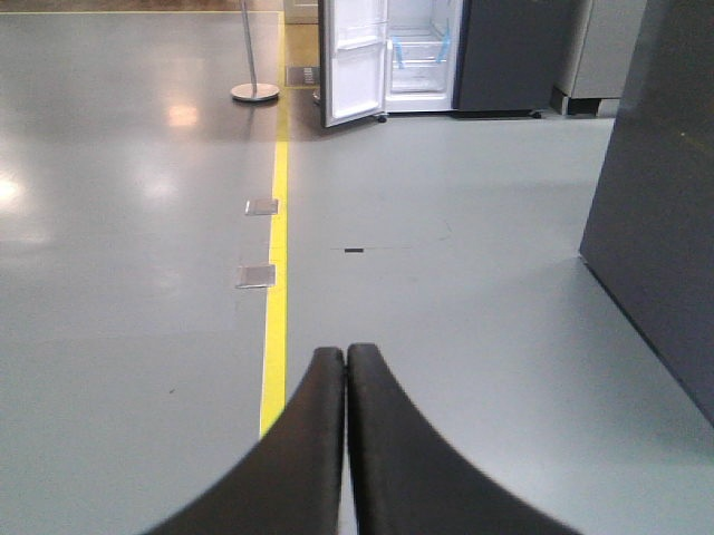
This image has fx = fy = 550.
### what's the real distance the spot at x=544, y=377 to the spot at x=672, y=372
1.0 feet

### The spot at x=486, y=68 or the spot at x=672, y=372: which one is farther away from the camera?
the spot at x=486, y=68

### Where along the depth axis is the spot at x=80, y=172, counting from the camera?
7.5 feet

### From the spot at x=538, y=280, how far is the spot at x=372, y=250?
1.7 feet

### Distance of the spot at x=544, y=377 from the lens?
4.3 feet

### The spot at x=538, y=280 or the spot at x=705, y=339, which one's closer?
the spot at x=705, y=339

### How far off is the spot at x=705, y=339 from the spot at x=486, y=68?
5.9 feet

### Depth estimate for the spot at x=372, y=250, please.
5.8 feet

